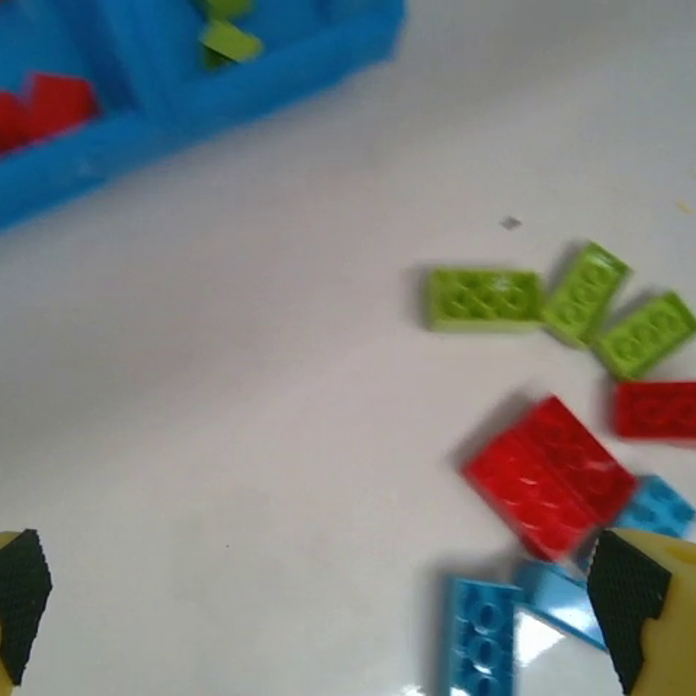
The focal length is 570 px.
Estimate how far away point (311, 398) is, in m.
0.316
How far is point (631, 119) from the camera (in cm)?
39.4
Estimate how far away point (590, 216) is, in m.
0.368
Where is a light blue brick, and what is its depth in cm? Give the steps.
Position in the image: (480, 608)
Endpoints: (444, 636), (514, 640)
Size in the image = √((514 - 444)² + (640 - 636)²) = 70 px
Physical size ≈ 3.3 cm
Distance = focal length · physical size / size in the image = 570 · 3.3 / 70 = 26.9 cm
